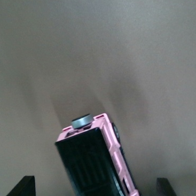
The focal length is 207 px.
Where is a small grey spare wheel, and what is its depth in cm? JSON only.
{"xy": [81, 120], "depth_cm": 18.5}
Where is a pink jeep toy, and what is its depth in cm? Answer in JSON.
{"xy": [99, 178], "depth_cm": 16.9}
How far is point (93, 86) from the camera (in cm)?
22.0
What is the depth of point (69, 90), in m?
0.222
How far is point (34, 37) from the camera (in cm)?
22.0
